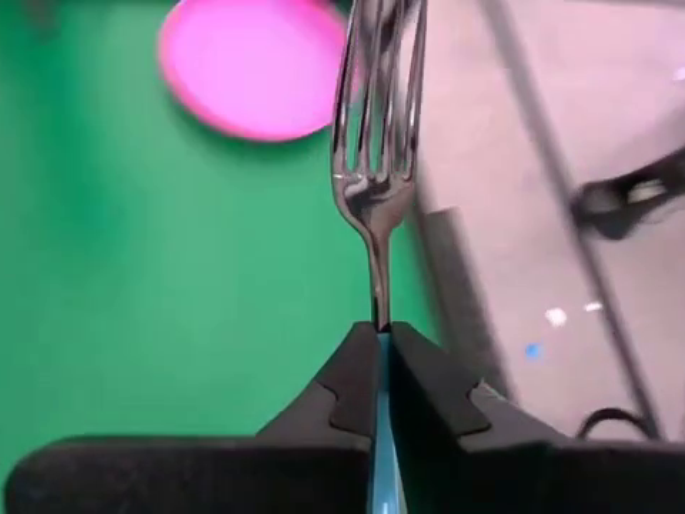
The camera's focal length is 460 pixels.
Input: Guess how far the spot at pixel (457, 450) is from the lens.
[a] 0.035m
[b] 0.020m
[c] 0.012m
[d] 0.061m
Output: d
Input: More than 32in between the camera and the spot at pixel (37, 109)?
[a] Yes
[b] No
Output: b
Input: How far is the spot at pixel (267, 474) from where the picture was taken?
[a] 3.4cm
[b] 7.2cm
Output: a
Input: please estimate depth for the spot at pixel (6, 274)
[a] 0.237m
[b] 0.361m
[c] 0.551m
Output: b
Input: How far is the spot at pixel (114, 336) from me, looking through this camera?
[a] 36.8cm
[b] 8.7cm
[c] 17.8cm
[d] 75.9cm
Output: a
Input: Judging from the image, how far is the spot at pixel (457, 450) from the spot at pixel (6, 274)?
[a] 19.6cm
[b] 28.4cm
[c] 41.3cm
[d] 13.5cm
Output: c
